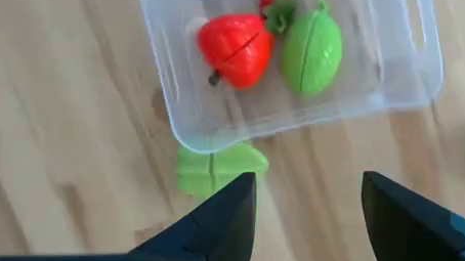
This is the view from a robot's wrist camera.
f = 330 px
Question: Quick one: depth of the light green star fruit at (216, 169)?
1. 54 centimetres 2. 28 centimetres
Answer: 2

Question: Grasp planning: width of the red fruit at (235, 49)?
1. 6 centimetres 2. 3 centimetres
Answer: 1

Question: Can you estimate how far the red fruit at (235, 49) is from the light green star fruit at (216, 169)?
1. 3 centimetres 2. 5 centimetres 3. 10 centimetres
Answer: 3

